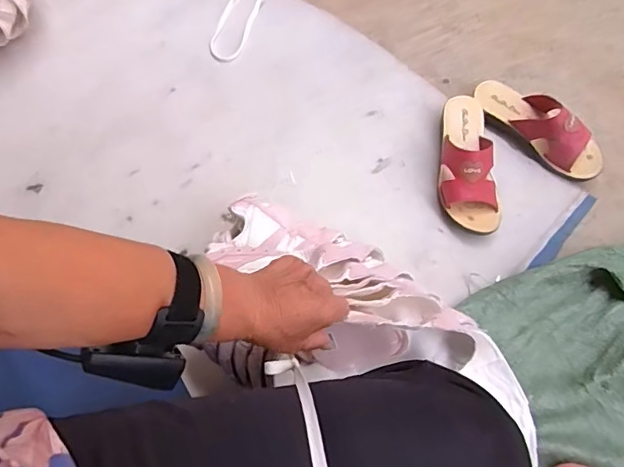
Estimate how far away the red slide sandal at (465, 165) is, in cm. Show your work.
Opposite edges: (458, 95), (472, 231)
Real size ≈ 20.9 cm
Size in the image = √((472 - 458)² + (231 - 95)²) = 137 px
Focal length ≈ 510 px
Distance from the camera = focal length × real size / size in the image = 510 × 20.9 / 137 = 77.8 cm
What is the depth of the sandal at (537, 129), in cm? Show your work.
Opposite edges: (485, 80), (599, 174)
Real size ≈ 23.3 cm
Size in the image = √((599 - 485)² + (174 - 80)²) = 148 px
Distance from the camera = focal length × real size / size in the image = 510 × 23.3 / 148 = 80.3 cm
